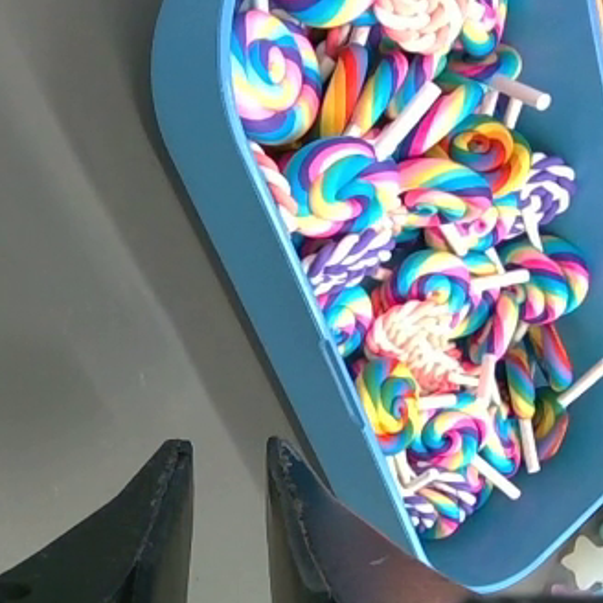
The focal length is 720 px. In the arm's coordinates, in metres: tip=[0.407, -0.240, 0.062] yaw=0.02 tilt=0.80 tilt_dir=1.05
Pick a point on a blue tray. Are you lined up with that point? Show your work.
Blue tray: pixel (554, 19)
Where the gripper would land if lowered vertically: (149, 407)
Error right in the picture ≈ 0.094 m
Error up in the picture ≈ 0.096 m
Picture right, in the arm's axes = (cos(yaw), sin(yaw)) = (cos(0.02), sin(0.02)) = (1.000, 0.020)
Picture up, in the arm's axes = (-sin(yaw), cos(yaw)) = (-0.020, 1.000)
Move = error right × picture right + error up × picture up = 0.094 × (1.000, 0.020) + 0.096 × (-0.020, 1.000) = (0.092, 0.098) m
Goal = tip + move = (0.407, -0.240) + (0.092, 0.098) = (0.499, -0.142) m
Length of the move = √(0.092² + 0.098²) = 0.134 m
Lined up (within 0.02 m)? 0.134 ≥ 0.02, so no
